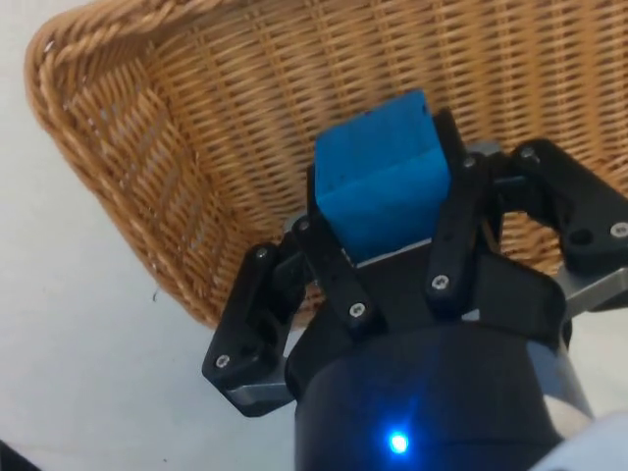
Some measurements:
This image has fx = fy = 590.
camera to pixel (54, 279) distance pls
The distance between the lens and pixel (54, 279) is 40.1 cm.
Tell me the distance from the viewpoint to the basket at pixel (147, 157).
The distance between the camera and the basket at pixel (147, 157) comes out to 29.0 cm.
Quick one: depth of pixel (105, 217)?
Pixel (105, 217) lies at roughly 36.5 cm from the camera.
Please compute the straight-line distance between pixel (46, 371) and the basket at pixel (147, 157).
The Euclidean distance from pixel (46, 371) to the basket at pixel (147, 157) measures 25.8 cm.
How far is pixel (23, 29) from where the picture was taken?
The distance from the camera to pixel (23, 29) is 29.3 cm.
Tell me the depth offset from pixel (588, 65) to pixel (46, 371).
The depth gap between pixel (588, 65) and the farther pixel (46, 371) is 18.5 cm.
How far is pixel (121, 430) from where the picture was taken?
The camera is separated from pixel (121, 430) by 51.5 cm.
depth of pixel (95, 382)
Pixel (95, 382) lies at roughly 47.2 cm from the camera.
